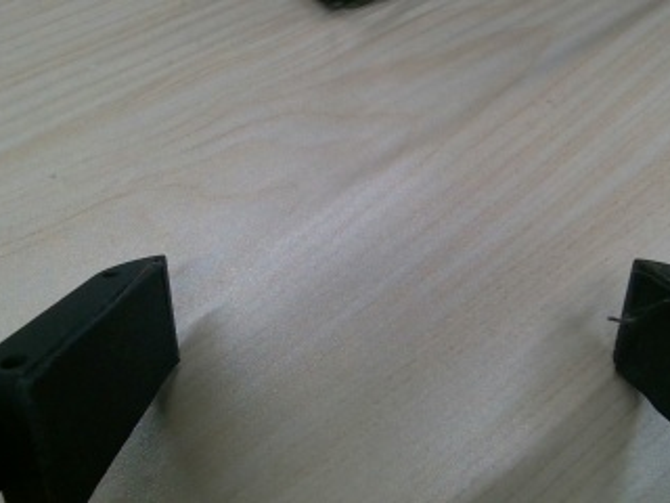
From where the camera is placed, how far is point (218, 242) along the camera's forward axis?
11.3 centimetres

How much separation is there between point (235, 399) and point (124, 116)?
8.7cm

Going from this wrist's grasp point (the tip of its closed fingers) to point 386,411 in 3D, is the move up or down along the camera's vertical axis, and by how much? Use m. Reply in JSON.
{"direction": "down", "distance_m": 0.026}

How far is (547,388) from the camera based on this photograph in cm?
9.4

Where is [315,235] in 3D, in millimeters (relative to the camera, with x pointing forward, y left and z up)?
(112, 5, 4)

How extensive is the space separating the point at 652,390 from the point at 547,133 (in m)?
0.073

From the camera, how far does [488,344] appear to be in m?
0.099

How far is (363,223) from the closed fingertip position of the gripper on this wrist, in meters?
0.016

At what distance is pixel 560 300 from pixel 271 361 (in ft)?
0.220

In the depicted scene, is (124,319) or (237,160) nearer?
(124,319)

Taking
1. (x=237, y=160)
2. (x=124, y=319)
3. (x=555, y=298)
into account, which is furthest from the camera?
(x=237, y=160)

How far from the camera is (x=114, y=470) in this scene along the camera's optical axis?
91 millimetres

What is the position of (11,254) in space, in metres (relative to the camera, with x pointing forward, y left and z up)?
(0.113, 0.079, -0.001)

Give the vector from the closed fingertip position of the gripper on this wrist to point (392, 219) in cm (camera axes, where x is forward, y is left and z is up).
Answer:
(0.0, 0.0, 1.6)

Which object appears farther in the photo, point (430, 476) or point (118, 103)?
point (118, 103)

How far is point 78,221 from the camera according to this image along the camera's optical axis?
0.117 metres

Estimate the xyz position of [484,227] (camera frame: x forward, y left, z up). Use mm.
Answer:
(111, -37, 6)

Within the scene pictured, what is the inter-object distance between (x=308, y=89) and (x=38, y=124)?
0.253ft

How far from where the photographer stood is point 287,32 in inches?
5.67

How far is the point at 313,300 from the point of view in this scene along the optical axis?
4.14 inches

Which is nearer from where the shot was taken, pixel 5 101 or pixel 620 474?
pixel 620 474

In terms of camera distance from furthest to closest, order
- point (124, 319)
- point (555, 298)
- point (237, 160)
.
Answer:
point (237, 160)
point (555, 298)
point (124, 319)

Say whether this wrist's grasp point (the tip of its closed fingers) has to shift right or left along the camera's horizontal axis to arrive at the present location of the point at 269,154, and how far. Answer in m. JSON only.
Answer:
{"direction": "left", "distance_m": 0.032}

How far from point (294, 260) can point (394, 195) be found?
31mm

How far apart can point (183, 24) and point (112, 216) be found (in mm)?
71

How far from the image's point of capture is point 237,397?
0.097 meters

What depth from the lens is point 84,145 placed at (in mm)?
127
